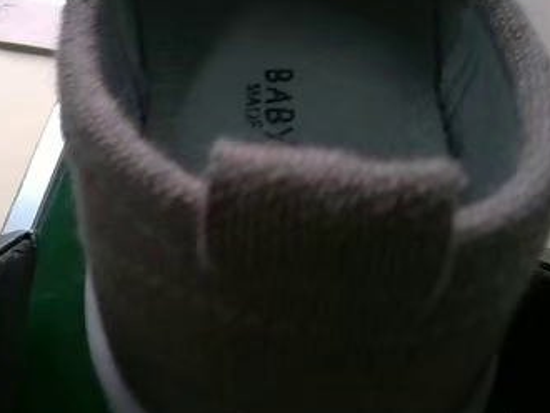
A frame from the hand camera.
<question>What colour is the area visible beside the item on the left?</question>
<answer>It is dark green, with a pale strip along its edge.</answer>
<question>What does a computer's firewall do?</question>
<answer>It filters network traffic to block unwanted connections.</answer>
<question>I'd like to know the distance between the grey sneaker seen at (305, 172) and the surface at (297, 137). Report lengths in mm.</question>
<answer>Somewhere around 47mm.</answer>
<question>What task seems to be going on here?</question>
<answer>A gripper seems to be positioned close to a shoe, perhaps to handle it.</answer>
<question>Quick one: depth of the grey sneaker seen at (305, 172) (mm)?</question>
<answer>Close to 54mm.</answer>
<question>distance from camera to the surface at (480, 90) (mm)?</question>
<answer>That's 81mm.</answer>
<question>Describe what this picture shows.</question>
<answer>A dim close-up of a greyish knitted shoe with a fabric tab at its opening and dark printed lettering on its pale insole.</answer>
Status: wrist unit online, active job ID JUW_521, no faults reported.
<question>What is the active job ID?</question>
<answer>JUW_521</answer>
